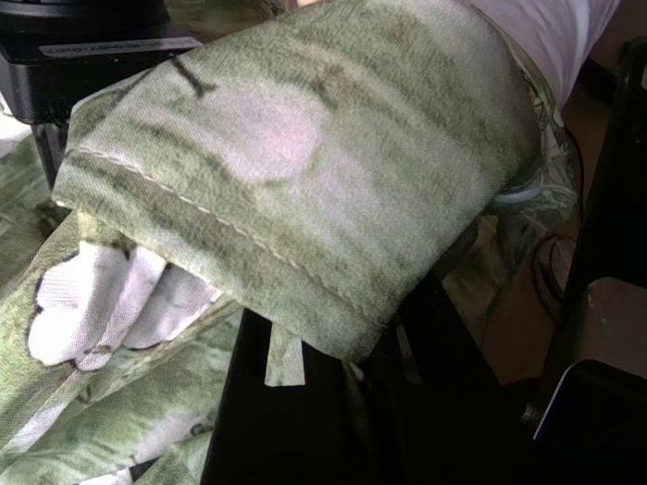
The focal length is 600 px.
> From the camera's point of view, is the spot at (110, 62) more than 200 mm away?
No
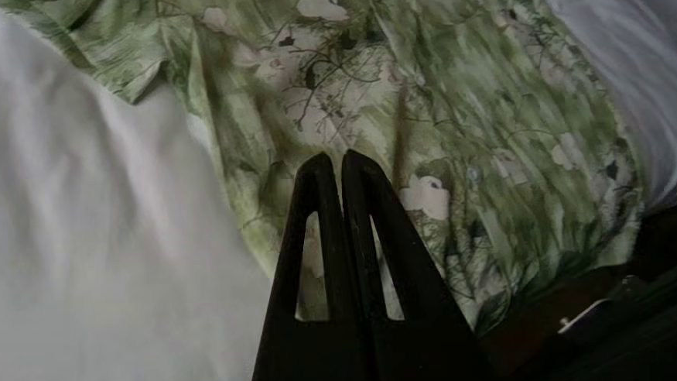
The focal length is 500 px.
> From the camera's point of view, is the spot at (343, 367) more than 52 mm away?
Yes
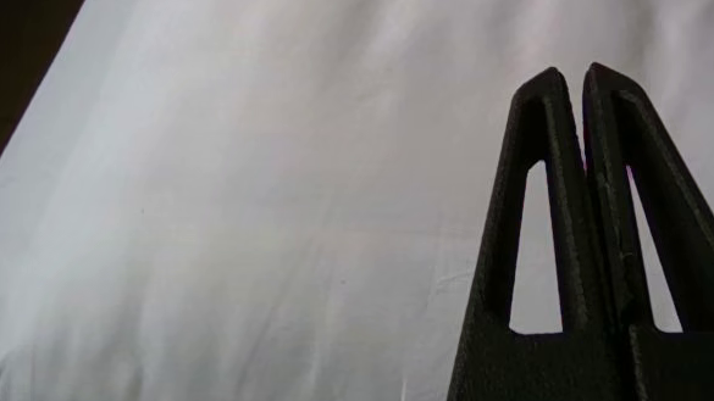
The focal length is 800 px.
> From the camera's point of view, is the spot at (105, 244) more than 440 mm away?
No
